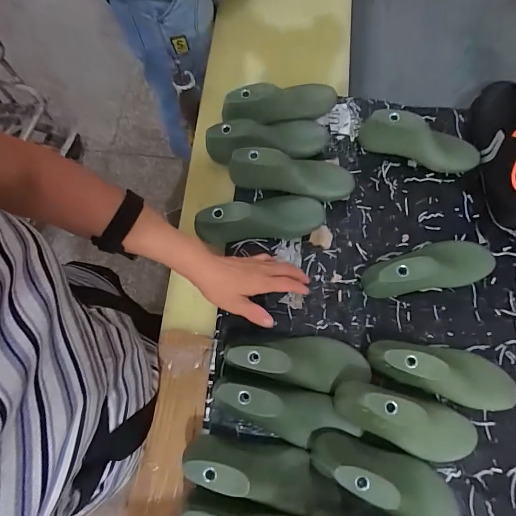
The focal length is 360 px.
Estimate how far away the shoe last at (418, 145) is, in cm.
58.8
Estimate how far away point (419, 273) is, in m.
0.48
